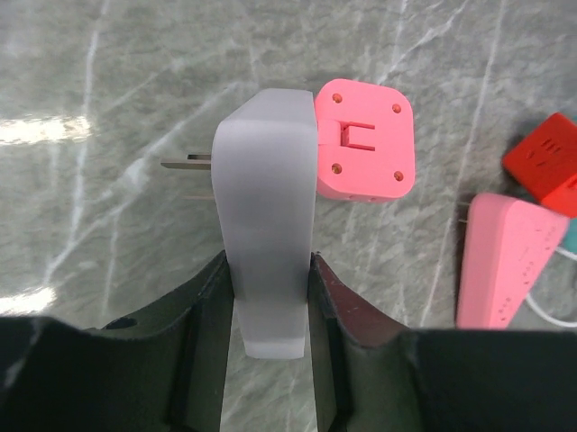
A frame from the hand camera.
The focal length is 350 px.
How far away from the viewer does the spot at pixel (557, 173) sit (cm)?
28.6 cm

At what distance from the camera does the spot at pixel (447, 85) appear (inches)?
11.4 in

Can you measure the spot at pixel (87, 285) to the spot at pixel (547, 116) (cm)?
43.4 cm

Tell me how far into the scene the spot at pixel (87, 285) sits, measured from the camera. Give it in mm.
191 mm

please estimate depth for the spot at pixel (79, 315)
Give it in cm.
19.1 cm

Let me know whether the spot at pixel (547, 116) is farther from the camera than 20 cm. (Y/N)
Y

